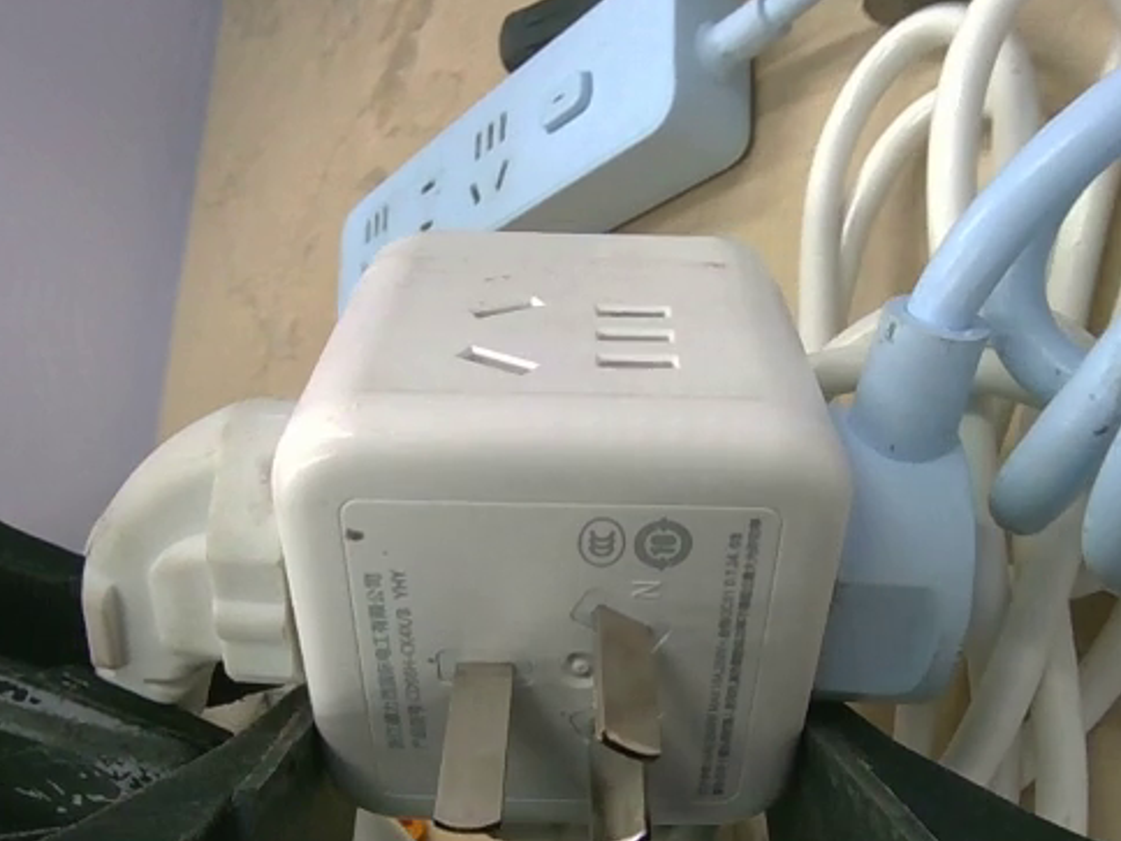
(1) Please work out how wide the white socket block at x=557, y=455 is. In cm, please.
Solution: The white socket block at x=557, y=455: about 5.4 centimeters.
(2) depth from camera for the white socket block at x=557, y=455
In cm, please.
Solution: Approximately 9.3 centimeters.
